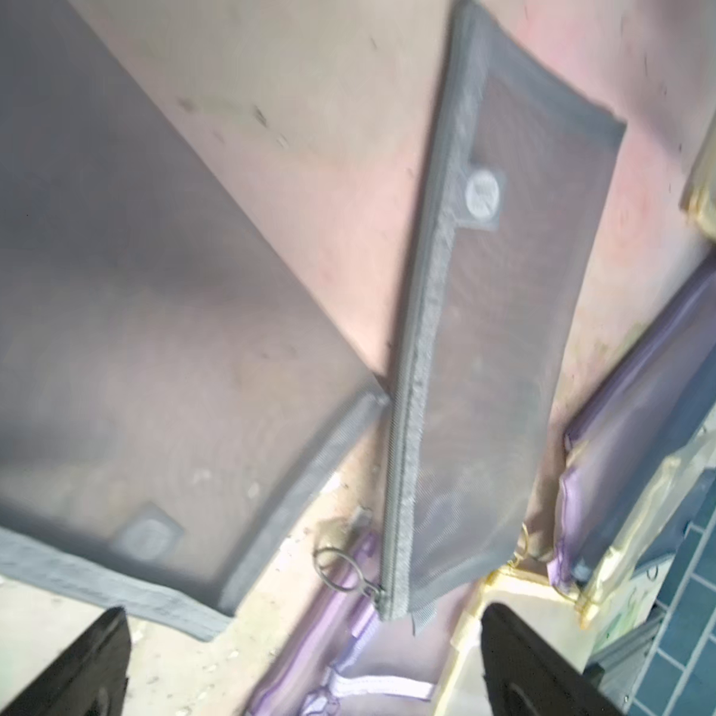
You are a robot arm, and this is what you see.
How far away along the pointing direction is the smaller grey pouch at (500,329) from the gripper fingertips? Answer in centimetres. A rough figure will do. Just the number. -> 13
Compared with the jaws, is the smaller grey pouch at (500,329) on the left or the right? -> right
